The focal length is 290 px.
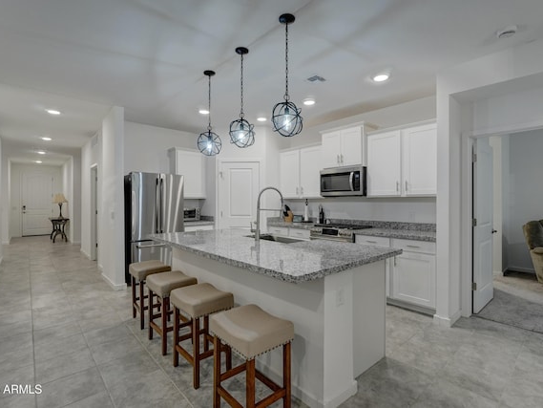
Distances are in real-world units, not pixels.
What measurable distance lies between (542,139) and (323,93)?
404 cm

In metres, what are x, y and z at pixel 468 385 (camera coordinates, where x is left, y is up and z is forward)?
(-1.38, -1.27, 2.03)

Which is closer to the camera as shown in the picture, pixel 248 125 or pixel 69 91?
pixel 248 125

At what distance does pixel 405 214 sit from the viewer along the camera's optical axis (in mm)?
3999

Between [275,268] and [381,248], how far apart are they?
104cm

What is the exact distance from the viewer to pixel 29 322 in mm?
3210

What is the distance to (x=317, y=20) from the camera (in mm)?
2230

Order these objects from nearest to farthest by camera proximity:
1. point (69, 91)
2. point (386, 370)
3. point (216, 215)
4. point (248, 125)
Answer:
1. point (386, 370)
2. point (248, 125)
3. point (69, 91)
4. point (216, 215)

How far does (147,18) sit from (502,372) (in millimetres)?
3763

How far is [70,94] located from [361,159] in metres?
3.92

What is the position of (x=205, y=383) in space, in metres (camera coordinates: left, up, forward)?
(0.47, -1.28, 2.11)

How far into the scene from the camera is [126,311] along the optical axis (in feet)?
11.4

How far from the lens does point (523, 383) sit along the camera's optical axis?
80.6 inches

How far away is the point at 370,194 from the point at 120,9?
338 centimetres

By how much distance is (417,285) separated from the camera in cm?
330

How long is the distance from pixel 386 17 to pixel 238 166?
11.9 ft

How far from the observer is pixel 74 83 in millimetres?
3503

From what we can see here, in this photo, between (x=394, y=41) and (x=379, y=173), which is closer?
(x=394, y=41)

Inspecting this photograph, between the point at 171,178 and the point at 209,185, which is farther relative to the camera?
the point at 209,185

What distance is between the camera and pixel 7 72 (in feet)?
10.5

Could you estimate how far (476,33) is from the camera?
2367 mm

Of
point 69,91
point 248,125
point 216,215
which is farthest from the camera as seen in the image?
point 216,215

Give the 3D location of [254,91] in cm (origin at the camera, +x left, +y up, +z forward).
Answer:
(21, 142, 372)
